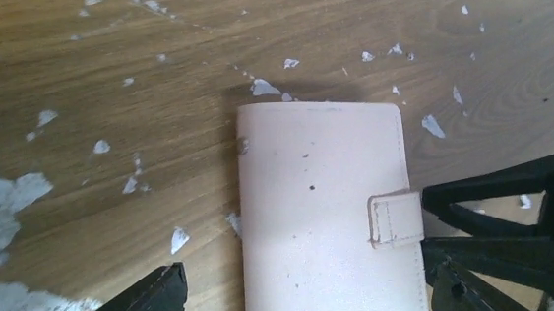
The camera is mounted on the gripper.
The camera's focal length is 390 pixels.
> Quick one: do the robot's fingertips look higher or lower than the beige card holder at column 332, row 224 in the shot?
lower
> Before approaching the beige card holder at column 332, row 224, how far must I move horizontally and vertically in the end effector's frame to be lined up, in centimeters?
1.0 to the right; 2.1 down
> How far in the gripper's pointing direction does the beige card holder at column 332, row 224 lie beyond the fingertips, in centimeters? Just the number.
5.4
